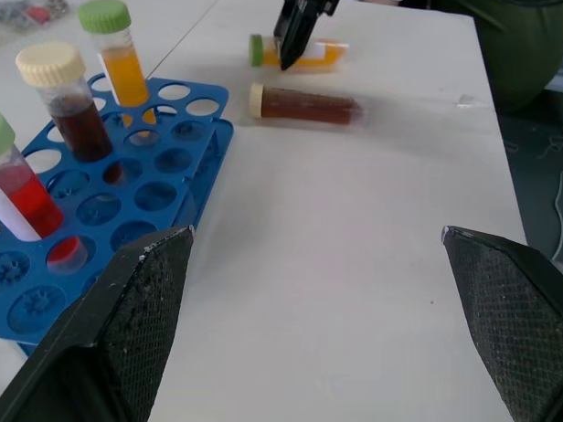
[request] From where this photo was taken, how far away is pixel 371,103, in centimetres? Use a full sentence.
[reply] The range from the camera to pixel 371,103 is 40.0 cm.
[request] What's farther from the viewpoint: pixel 85,182 or pixel 349,189? Use a full sentence.
[reply] From the camera's viewpoint, the farther of pixel 85,182 and pixel 349,189 is pixel 349,189.
[request] Along the viewing direction, how far away is pixel 274,178, in centimetres? Use a full sentence.
[reply] By my estimate, pixel 274,178 is 31.8 cm from the camera.
[request] For my depth test, please say which of pixel 246,279 and pixel 387,412 is the farther object. Use a full sentence.
[reply] Between pixel 246,279 and pixel 387,412, the object deeper in the scene is pixel 246,279.
[request] How much distance separates the camera from pixel 179,143, in centimetres? Use a full sentence.
[reply] The camera is separated from pixel 179,143 by 27.7 cm.
[request] How far is pixel 246,279 located from pixel 179,143, in centimetres? Use a full sentence.
[reply] In the real scene, pixel 246,279 and pixel 179,143 are separated by 11.5 cm, point to point.
[request] how far away is pixel 274,178 from pixel 349,189
Answer in centimetres. Use a full sentence.
[reply] The actual distance between pixel 349,189 and pixel 274,178 is close to 6.5 cm.
